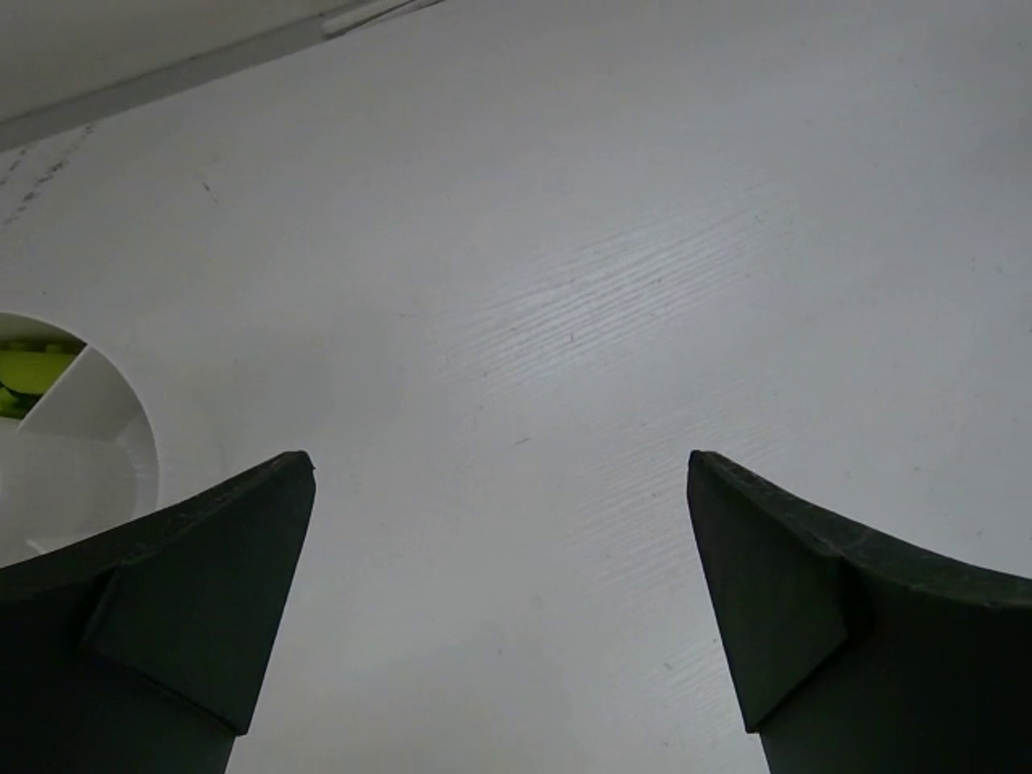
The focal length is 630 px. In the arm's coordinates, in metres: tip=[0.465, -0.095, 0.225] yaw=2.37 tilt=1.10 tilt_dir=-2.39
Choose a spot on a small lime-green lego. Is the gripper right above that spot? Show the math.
Small lime-green lego: at (29, 363)
Going straight down, the gripper lands at: (477, 500)
Gap right in the image: about -0.202 m
Gap up in the image: about 0.059 m
Image right, in the arm's axes = (cos(yaw), sin(yaw)) = (cos(2.37), sin(2.37)) = (-0.717, 0.697)
Image up, in the arm's axes = (-sin(yaw), cos(yaw)) = (-0.697, -0.717)
Move = gap right * image right + gap up * image up = -0.202 * (-0.717, 0.697) + 0.059 * (-0.697, -0.717) = (0.104, -0.183) m
Goal = tip + move = (0.465, -0.095) + (0.104, -0.183) = (0.569, -0.278) m
Distance to move = sqrt(0.104^2 + (-0.183)^2) = 0.210 m
Lined up (within 0.02 m)? 0.210 >= 0.02, so no
